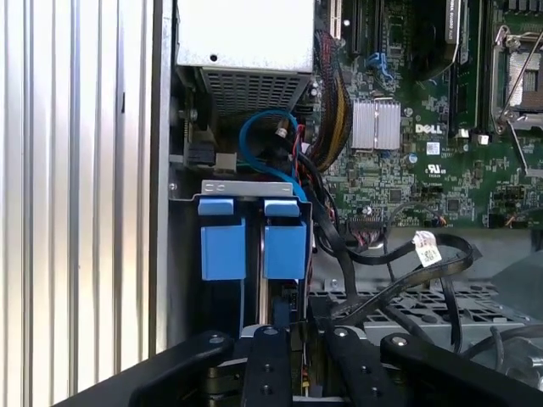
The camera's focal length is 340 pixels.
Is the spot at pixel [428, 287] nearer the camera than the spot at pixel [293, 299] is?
no
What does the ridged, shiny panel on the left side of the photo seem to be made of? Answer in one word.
Metal
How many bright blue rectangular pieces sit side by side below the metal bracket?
There are two of them.
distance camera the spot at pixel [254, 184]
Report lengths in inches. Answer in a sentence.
Seen from the camera, the spot at pixel [254, 184] lies at a depth of 6.4 in.
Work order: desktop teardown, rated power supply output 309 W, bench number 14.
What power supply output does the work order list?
309 W
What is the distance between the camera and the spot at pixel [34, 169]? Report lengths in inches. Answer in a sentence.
The range from the camera to the spot at pixel [34, 169] is 11.7 in.
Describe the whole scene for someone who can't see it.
The view looks down into an opened computer, with a green circuit board at the upper right and a white metal box at the top. Black cables and a blue one run through the middle, near two bright blue parts, and a ridged metal panel stands along the left. The dark jaws of a gripper reach in from the bottom edge.
